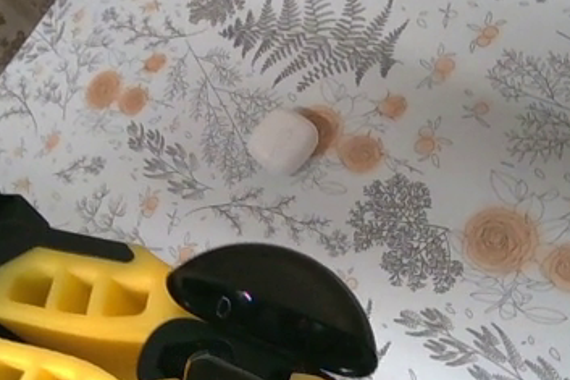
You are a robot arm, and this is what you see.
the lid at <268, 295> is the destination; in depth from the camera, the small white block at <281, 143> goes closer
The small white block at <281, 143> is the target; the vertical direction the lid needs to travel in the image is up.
